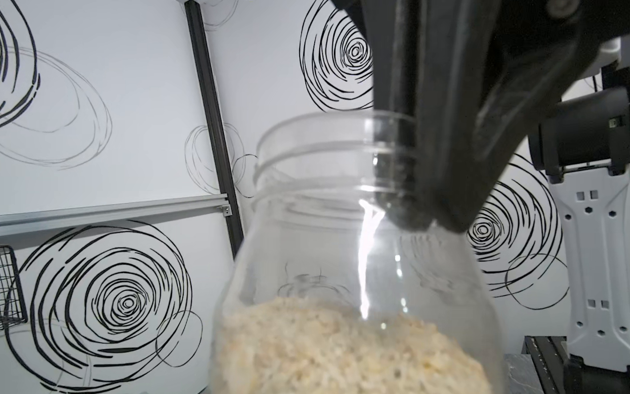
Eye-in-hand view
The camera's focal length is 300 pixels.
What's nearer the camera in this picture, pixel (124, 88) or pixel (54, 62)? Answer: pixel (54, 62)
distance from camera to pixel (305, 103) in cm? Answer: 79.6
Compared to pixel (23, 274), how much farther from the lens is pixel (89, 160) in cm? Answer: 10.8
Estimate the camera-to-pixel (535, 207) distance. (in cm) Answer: 57.3
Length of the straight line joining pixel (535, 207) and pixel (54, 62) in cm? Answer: 96.7
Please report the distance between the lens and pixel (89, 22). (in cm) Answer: 69.0
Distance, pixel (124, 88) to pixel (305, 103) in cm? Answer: 39.9
